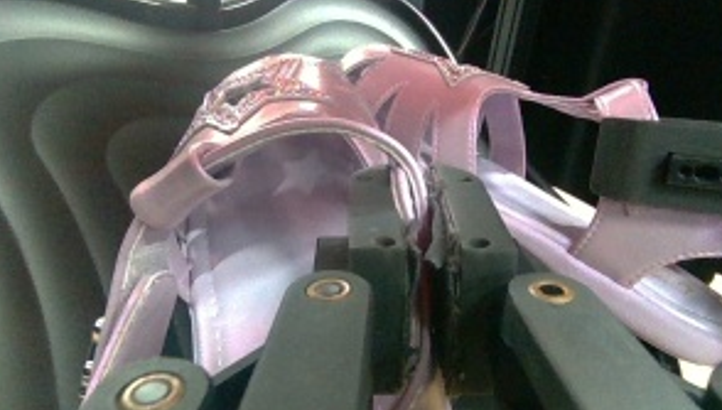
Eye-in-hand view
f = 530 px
For this image, determine the depth of the point at (600, 212). Report lengths in centimeters. Format: JSON

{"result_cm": 16.0}

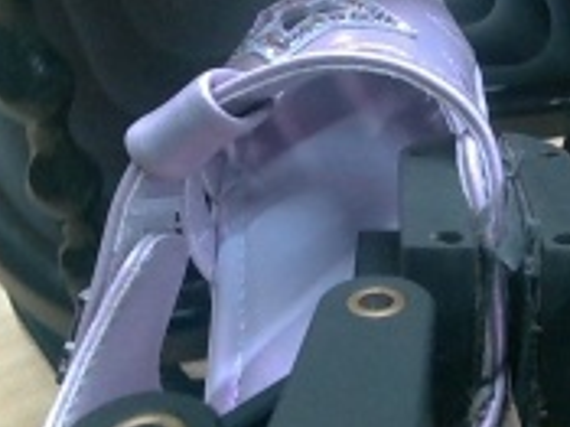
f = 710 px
For this image, determine the depth of the point at (118, 37). Report lengths in centimeters. Format: JSON

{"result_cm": 25.4}

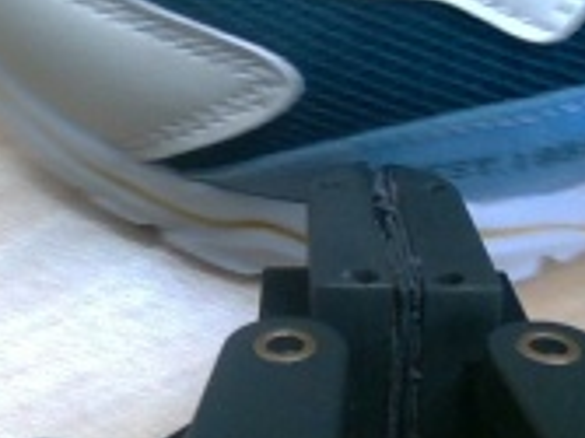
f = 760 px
For this image, determine the depth of the point at (145, 425). Report lengths in centimeters. Format: JSON

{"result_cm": 12.3}

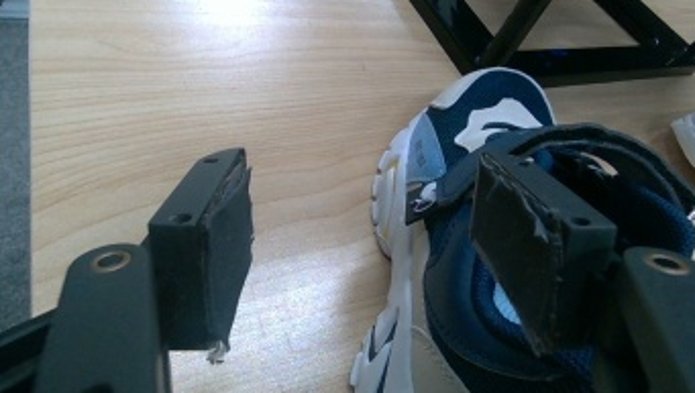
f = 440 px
For this image, determine the depth of the point at (547, 43). Report lengths in centimeters. Format: JSON

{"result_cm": 36.9}

